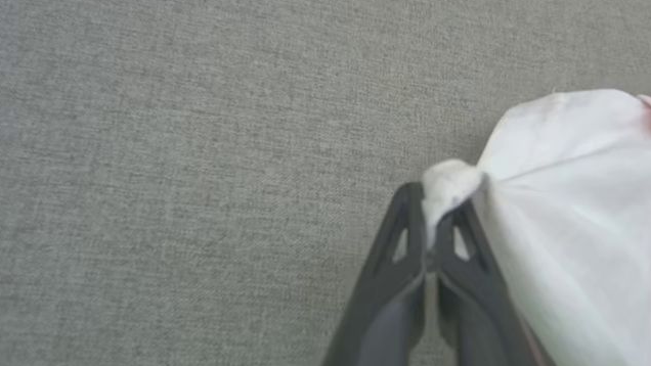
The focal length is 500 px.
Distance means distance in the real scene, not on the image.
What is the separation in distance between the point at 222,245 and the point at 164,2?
9.3 centimetres

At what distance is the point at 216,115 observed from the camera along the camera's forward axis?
0.571ft

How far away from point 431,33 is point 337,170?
0.251 feet

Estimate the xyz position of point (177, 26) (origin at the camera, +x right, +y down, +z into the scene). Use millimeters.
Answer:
(-52, -56, 185)

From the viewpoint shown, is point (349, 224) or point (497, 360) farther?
point (349, 224)

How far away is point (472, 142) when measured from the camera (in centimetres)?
18.4

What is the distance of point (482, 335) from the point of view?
0.068m

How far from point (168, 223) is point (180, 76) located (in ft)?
0.170

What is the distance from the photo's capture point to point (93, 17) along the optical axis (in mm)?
182

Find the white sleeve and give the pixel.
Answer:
(574, 221)

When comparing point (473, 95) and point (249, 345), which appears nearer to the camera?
point (249, 345)

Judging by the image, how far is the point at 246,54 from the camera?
0.606 feet

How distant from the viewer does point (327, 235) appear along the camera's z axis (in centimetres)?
16.4

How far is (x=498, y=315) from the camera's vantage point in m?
0.070

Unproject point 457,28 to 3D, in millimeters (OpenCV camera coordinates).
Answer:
(56, -67, 205)

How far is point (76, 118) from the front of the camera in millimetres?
167

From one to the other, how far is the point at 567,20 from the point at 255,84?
14.9 centimetres

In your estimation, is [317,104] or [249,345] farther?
[317,104]
